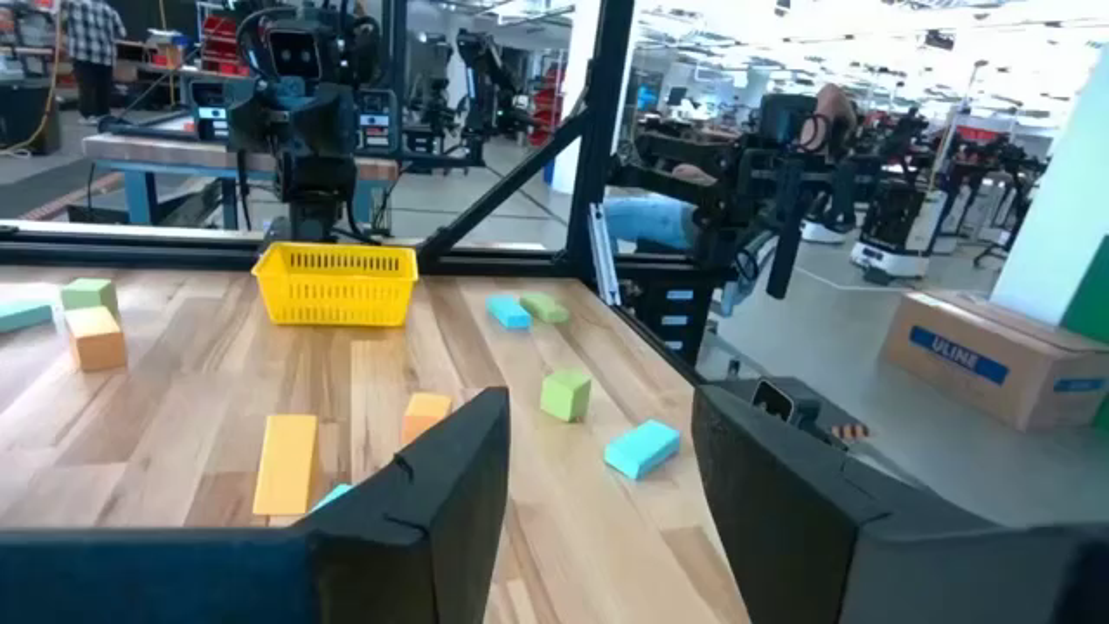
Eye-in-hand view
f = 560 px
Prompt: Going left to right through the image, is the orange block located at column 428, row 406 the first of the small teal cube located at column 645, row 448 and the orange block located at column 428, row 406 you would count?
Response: Yes.

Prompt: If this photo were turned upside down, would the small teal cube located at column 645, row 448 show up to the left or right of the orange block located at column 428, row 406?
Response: Left.

